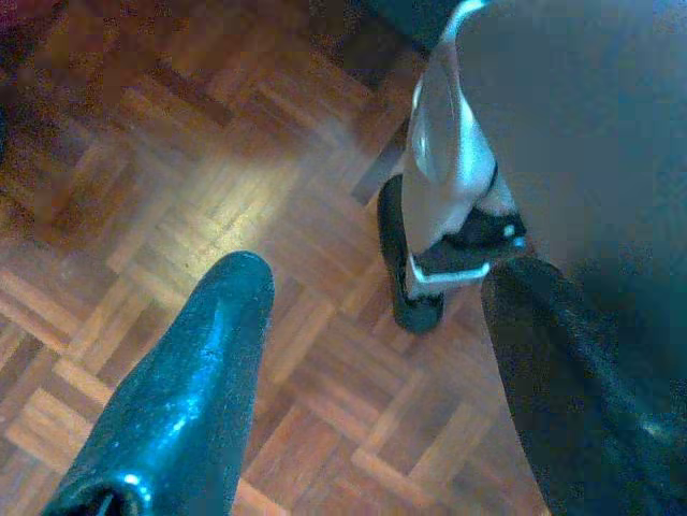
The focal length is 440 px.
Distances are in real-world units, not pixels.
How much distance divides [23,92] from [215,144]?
247 mm

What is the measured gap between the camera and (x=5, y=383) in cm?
54.3

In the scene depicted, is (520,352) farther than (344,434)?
No

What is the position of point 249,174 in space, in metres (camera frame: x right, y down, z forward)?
(-0.124, -0.104, 0.556)

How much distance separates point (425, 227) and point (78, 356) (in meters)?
0.501

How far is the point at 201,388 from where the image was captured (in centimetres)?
5.8

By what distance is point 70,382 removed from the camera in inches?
21.56

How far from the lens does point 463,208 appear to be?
0.221 meters

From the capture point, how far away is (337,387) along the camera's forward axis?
0.564 meters

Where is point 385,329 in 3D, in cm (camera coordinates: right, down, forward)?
(5.1, 9.5, 56.5)

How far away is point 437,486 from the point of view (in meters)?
0.569

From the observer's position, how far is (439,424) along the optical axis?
0.568m

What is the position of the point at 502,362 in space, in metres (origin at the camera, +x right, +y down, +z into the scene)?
(0.034, 0.023, 0.095)

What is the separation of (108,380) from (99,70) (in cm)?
39.3

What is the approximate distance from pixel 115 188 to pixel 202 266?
0.484 ft

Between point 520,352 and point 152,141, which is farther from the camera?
point 152,141

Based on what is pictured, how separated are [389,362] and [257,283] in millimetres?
503

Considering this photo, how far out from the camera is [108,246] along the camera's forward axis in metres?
0.551

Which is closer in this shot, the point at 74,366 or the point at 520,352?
the point at 520,352

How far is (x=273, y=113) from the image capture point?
1.817ft

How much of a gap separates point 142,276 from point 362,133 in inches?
13.22
